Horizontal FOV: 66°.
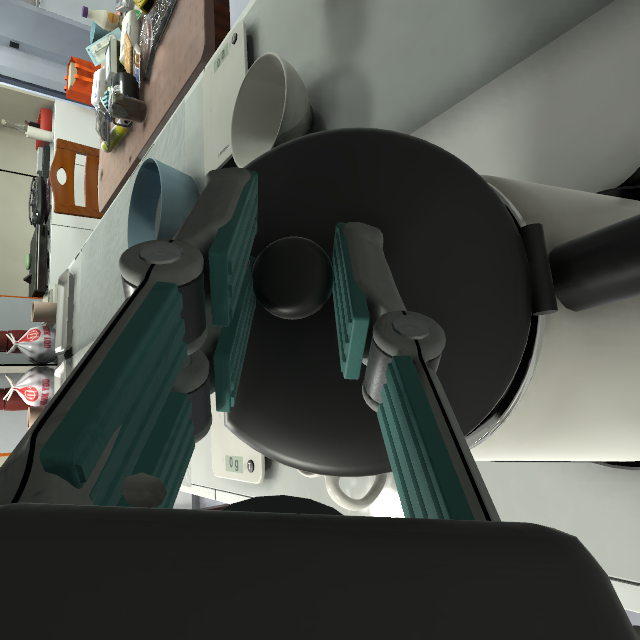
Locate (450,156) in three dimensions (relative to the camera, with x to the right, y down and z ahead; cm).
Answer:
(4.3, -5.4, 16.4)

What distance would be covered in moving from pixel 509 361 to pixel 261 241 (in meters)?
0.09

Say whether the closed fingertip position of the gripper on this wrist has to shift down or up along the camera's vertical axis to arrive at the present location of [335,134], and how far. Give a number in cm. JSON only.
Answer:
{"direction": "up", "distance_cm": 5.3}

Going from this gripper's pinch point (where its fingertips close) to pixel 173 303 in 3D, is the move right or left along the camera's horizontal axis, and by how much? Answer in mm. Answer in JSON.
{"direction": "left", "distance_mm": 17}

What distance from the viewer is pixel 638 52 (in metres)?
0.33

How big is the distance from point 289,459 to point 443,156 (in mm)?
110

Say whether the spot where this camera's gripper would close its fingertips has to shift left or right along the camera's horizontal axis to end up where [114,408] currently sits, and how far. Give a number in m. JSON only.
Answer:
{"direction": "left", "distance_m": 0.019}

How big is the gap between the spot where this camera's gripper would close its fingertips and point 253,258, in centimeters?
2.1

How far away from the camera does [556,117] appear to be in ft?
1.24

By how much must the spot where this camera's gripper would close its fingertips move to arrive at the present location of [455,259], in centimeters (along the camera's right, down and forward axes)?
(4.9, -0.7, 2.0)

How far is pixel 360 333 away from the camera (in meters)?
0.11

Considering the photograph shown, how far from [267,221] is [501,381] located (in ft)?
0.29

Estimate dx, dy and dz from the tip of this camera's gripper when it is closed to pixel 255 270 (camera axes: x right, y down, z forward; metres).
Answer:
(-0.011, -0.003, 0.009)

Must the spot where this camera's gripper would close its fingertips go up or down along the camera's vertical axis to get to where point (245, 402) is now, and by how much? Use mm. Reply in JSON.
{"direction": "down", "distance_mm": 38}

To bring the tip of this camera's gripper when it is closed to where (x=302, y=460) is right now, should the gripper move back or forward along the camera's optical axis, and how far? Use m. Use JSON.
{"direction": "forward", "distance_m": 0.019}

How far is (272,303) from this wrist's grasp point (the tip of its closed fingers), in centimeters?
1.1

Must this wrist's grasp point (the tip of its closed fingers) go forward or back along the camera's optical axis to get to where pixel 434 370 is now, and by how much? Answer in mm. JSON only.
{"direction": "back", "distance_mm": 31}

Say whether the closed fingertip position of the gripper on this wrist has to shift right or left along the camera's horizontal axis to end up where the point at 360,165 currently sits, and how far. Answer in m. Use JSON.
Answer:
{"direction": "right", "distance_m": 0.021}

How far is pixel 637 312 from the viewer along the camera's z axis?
7.25 inches

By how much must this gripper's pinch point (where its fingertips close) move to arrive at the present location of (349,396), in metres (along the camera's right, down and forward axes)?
(0.016, 0.035, 0.017)
